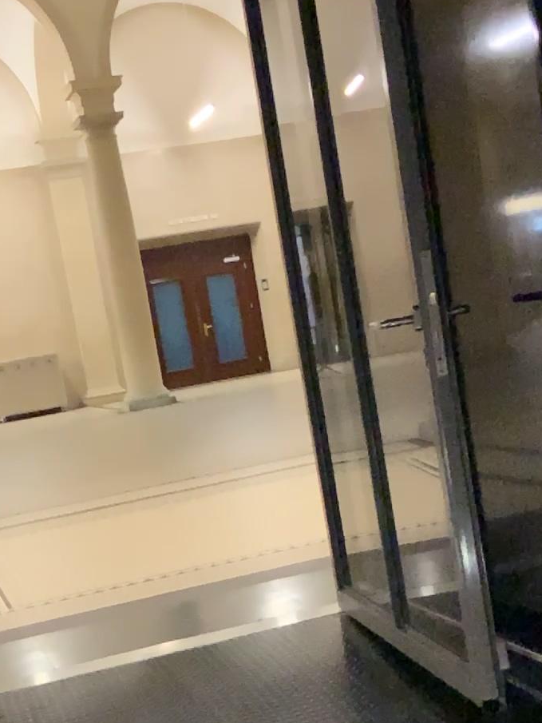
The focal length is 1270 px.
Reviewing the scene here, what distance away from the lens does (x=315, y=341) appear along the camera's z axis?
14.8 ft

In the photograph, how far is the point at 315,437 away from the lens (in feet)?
15.3

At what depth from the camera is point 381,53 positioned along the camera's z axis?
3273 millimetres

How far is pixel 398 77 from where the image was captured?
326cm

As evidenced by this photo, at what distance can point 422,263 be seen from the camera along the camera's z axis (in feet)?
10.9

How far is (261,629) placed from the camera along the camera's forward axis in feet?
15.1

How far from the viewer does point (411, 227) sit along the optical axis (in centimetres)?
332

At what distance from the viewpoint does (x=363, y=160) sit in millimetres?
4299

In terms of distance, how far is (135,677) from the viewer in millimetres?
4210
